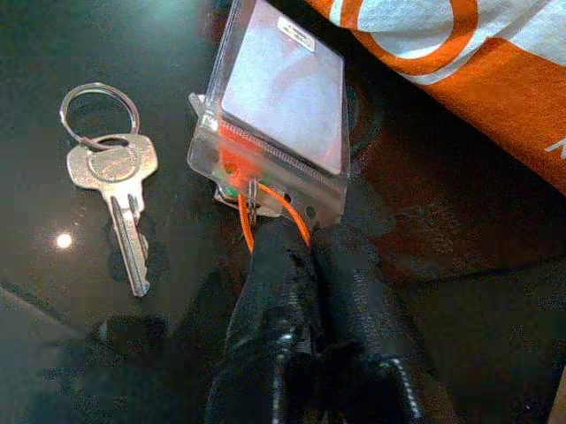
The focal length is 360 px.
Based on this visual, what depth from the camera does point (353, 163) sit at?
168 mm

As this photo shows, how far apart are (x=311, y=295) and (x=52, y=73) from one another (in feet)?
0.410

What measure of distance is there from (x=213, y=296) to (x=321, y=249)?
5.6 centimetres

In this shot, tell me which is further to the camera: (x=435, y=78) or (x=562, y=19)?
(x=435, y=78)

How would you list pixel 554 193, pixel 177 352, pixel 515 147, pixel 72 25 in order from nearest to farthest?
pixel 177 352
pixel 72 25
pixel 515 147
pixel 554 193

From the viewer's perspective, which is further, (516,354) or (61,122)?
(516,354)

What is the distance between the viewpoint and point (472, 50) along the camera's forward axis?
0.149 m

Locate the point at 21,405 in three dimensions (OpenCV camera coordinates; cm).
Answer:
(-6.8, 5.2, 9.4)

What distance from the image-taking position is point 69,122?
123 mm

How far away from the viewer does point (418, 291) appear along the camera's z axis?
15.8cm

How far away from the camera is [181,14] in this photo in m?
0.161

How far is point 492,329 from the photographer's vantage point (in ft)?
0.543

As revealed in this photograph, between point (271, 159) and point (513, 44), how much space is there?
0.108 meters

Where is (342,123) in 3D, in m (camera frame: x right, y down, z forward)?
(0.026, -0.036, 0.153)

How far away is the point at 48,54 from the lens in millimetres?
130

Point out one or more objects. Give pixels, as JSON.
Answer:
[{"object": "ring", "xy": [61, 114]}, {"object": "clear card holder", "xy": [279, 114]}]

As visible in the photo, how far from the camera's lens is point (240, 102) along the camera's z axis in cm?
12.4

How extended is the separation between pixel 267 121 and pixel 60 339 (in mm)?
94
